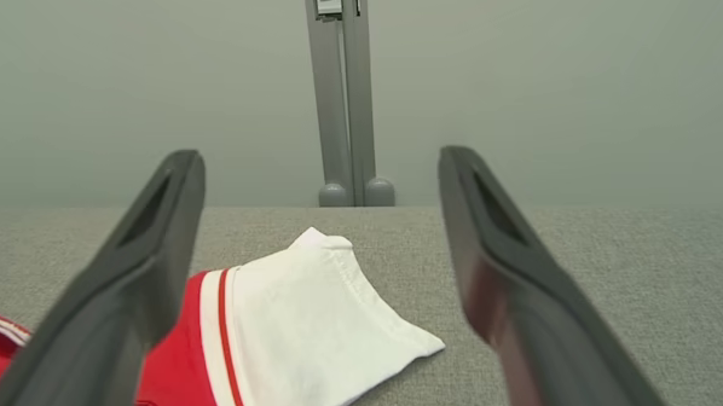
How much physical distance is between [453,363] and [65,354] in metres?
0.287

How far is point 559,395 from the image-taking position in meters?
0.072

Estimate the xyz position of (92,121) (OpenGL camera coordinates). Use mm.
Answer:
(-341, 102, -726)

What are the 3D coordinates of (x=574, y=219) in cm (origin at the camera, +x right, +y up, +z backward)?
(16.0, -1.1, -47.2)

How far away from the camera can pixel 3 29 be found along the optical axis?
2.169 ft

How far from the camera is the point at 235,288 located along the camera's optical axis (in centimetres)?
33.7

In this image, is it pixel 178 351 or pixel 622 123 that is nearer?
pixel 178 351

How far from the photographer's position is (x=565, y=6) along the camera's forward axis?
605 millimetres

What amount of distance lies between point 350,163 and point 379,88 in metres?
0.104

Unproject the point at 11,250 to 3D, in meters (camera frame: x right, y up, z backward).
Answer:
(-0.270, -0.039, -0.445)

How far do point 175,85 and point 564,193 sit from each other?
1.551 feet

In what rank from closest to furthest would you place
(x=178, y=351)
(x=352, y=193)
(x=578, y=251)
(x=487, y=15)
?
1. (x=178, y=351)
2. (x=578, y=251)
3. (x=487, y=15)
4. (x=352, y=193)

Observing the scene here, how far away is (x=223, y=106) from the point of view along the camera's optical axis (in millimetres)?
714

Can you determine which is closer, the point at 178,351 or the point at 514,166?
the point at 178,351

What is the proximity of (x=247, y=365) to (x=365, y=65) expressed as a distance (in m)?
0.427

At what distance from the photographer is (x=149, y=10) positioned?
64.9 cm

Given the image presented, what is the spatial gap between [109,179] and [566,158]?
566 millimetres

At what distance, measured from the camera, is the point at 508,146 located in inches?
27.20

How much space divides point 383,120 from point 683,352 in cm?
42.3

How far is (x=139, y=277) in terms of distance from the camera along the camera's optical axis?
81mm

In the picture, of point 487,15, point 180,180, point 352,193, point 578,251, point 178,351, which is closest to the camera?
point 180,180

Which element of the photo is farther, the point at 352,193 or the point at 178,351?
the point at 352,193

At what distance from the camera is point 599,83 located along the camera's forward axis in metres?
0.638
